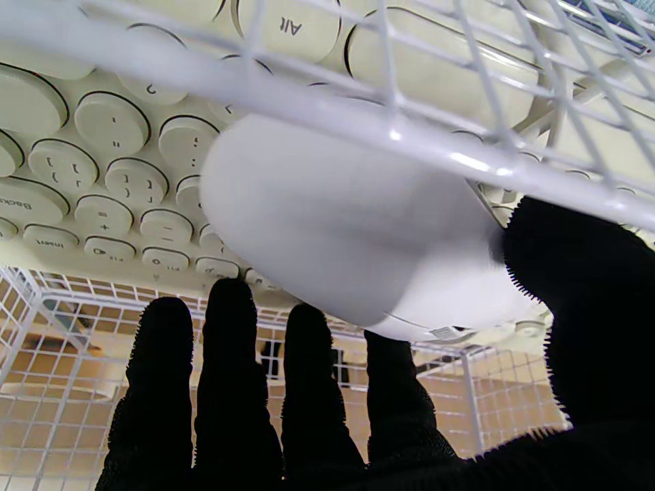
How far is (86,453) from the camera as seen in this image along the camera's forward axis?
366 mm

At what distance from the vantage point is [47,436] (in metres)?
0.368

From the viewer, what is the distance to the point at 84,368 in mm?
397

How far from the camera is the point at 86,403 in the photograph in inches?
15.20

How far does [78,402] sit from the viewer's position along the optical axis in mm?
380

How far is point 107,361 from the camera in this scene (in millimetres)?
401
